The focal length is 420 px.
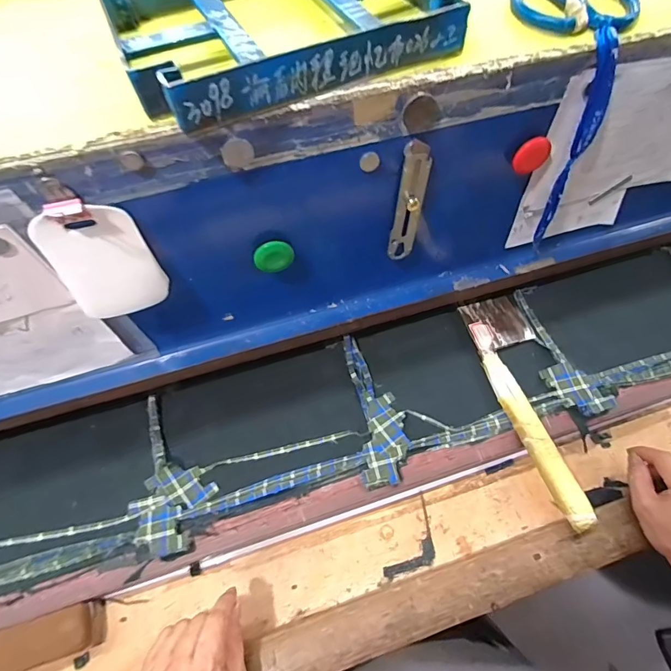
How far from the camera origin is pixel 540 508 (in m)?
0.488

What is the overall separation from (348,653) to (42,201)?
472 mm

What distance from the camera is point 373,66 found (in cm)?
31.1

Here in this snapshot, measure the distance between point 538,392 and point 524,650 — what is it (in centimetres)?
116.4

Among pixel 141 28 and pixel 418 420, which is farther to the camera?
pixel 418 420

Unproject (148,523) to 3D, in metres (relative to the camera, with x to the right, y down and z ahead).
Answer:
(-0.204, 0.207, 0.477)

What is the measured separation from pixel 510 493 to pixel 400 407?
0.168 metres

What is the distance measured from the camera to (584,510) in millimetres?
429

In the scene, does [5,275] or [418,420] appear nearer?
[5,275]

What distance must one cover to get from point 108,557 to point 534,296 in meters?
0.684

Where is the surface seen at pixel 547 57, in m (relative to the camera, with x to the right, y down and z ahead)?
(0.175, -0.228, 0.331)

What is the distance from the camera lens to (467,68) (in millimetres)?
326

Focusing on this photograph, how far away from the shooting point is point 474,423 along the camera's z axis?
50.6cm

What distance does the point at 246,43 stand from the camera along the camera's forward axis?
0.308 metres

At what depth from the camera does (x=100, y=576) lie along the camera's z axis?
0.467m

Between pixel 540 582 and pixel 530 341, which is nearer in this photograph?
pixel 540 582

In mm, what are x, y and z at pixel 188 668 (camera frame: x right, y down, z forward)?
(-119, 274, 354)

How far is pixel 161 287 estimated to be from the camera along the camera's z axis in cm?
41.2

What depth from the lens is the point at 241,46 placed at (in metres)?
0.307

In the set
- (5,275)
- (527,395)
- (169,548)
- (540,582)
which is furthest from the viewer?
(527,395)

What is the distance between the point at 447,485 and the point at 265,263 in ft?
1.109

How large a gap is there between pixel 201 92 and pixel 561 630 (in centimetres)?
161.5

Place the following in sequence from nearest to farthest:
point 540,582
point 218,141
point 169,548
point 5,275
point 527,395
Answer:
point 218,141, point 5,275, point 540,582, point 169,548, point 527,395
